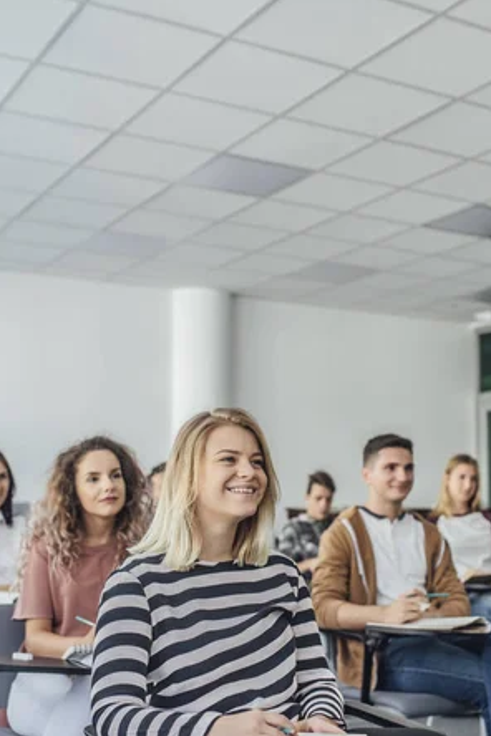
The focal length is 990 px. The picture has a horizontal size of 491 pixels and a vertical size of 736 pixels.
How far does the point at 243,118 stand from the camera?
455cm

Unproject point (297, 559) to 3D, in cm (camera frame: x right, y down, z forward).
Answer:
(30, 110, 563)

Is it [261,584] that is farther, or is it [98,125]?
[98,125]

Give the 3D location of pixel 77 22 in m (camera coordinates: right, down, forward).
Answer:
(-0.61, -1.25, 3.64)

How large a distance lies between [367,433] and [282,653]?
7.39 meters

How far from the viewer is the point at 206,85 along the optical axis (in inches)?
164

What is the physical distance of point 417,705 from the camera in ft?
9.23

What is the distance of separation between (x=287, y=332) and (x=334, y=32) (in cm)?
515

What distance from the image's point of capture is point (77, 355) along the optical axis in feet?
25.8

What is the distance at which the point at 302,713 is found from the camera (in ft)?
5.60

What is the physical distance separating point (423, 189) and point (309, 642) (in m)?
4.11

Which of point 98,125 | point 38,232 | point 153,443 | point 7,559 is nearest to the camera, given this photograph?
point 7,559

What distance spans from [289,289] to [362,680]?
18.1 ft

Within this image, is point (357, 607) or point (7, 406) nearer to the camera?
point (357, 607)

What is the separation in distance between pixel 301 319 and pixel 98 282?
1.90 m

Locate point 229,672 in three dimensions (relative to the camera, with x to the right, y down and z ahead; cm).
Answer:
(-3, 51, 166)

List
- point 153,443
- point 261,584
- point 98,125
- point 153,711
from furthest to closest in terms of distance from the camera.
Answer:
1. point 153,443
2. point 98,125
3. point 261,584
4. point 153,711

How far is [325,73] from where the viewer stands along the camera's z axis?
4.06m

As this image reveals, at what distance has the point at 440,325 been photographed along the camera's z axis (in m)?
9.55

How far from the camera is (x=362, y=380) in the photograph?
908 centimetres

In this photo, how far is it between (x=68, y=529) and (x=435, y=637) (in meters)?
1.13

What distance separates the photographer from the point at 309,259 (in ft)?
23.5

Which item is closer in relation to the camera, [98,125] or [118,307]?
[98,125]
